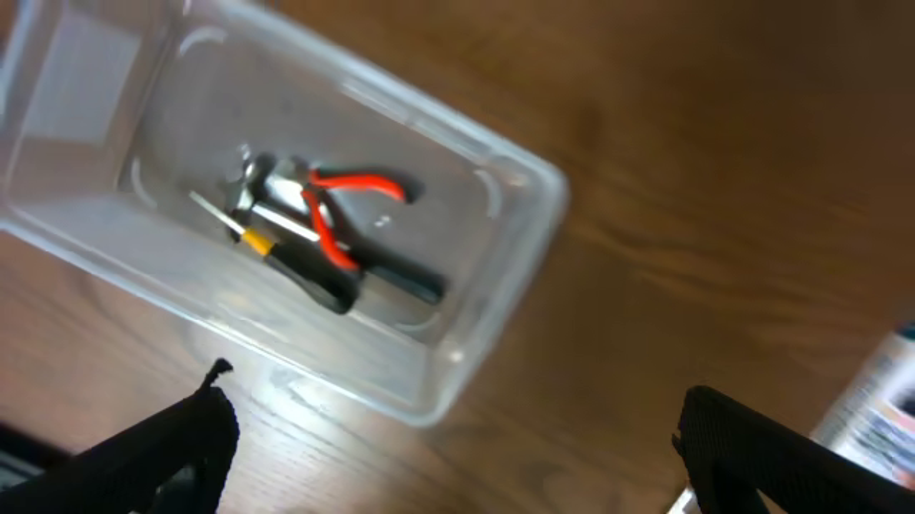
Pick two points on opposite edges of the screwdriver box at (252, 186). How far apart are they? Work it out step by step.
Actual span: about 25.0 cm
Edge pixels: (188, 318), (324, 41)
Apparent span = sqrt((324 - 188)^2 + (318 - 41)^2) = 309 px
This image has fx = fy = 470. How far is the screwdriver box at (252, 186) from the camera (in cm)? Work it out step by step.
Depth = focal length * actual span / apparent span = 470 * 25.0 / 309 = 38.0 cm
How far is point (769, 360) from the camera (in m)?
0.398
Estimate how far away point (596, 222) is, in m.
0.380
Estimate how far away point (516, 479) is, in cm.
41.5
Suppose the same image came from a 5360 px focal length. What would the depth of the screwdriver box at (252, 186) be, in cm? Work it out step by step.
Depth = focal length * actual span / apparent span = 5360 * 25.0 / 309 = 433.7 cm
